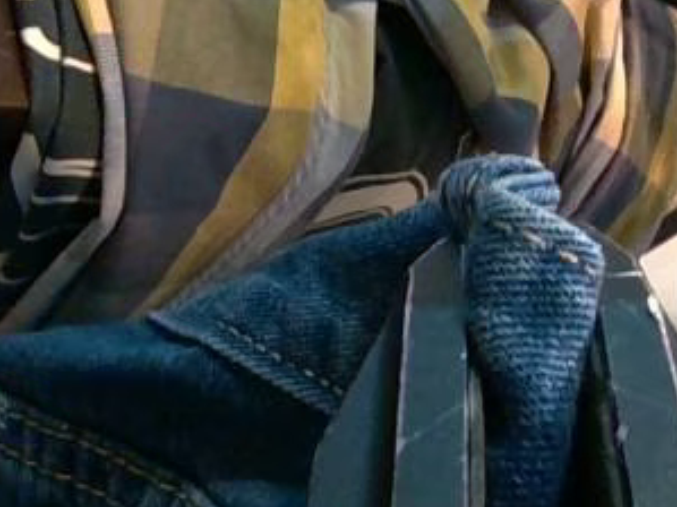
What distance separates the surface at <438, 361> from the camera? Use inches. Approximately 2.9 in
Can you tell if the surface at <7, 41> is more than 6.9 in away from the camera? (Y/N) Y
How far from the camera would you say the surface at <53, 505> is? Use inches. Approximately 4.9 in
